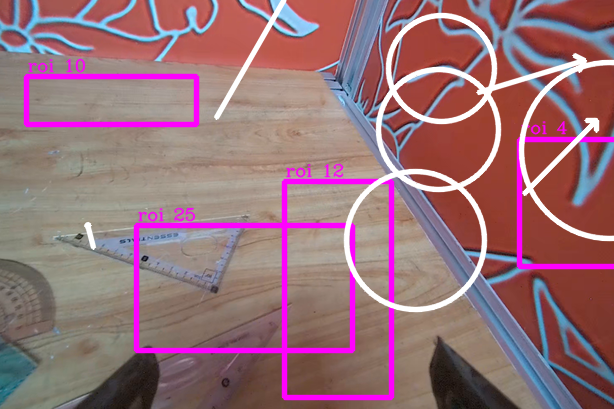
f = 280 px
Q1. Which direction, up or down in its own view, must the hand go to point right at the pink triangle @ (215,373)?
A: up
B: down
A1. B

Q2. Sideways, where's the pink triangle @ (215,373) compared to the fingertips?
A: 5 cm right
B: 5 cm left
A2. B

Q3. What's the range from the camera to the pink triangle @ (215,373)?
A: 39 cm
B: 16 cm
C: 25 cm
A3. B

